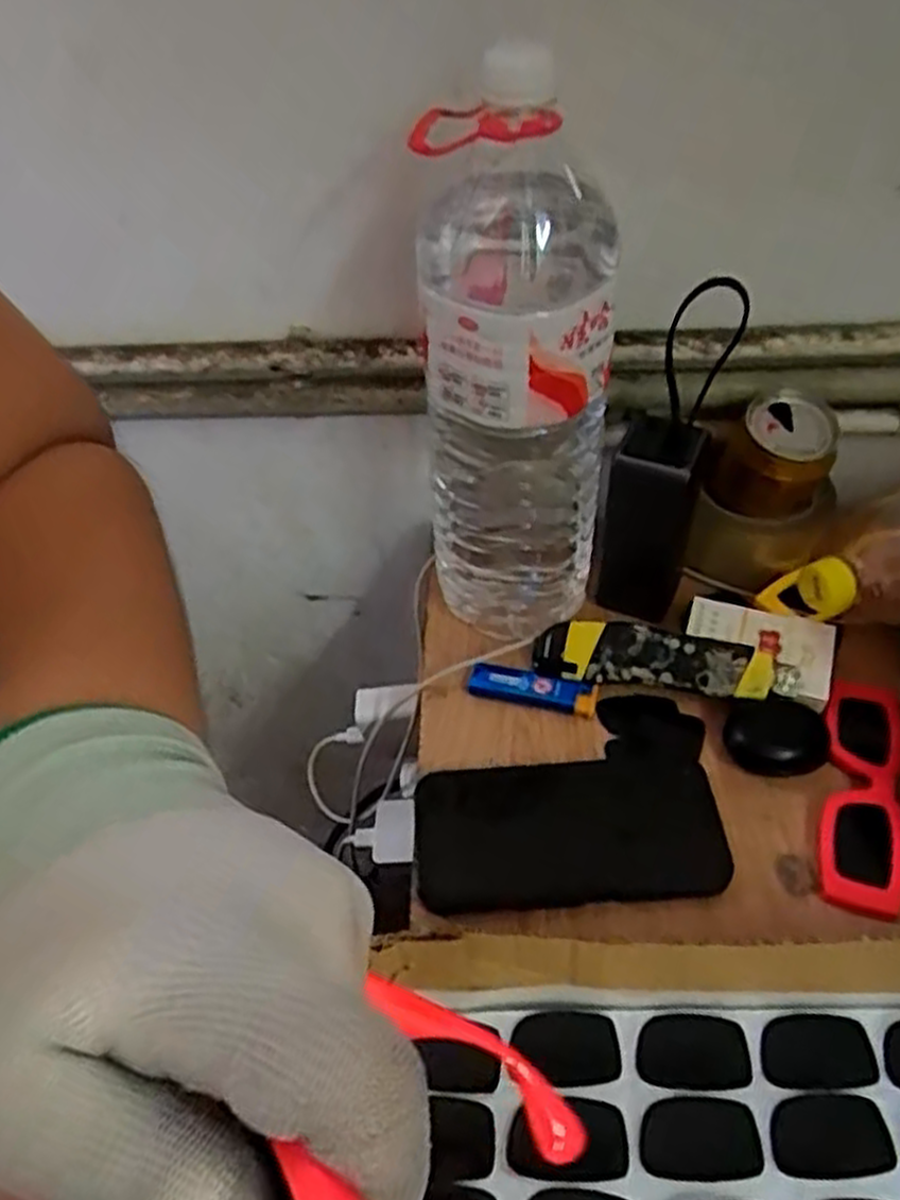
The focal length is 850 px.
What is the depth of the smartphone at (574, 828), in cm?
47.0
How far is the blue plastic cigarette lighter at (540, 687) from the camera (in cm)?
53.3
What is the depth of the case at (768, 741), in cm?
50.0
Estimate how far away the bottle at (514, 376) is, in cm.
48.6
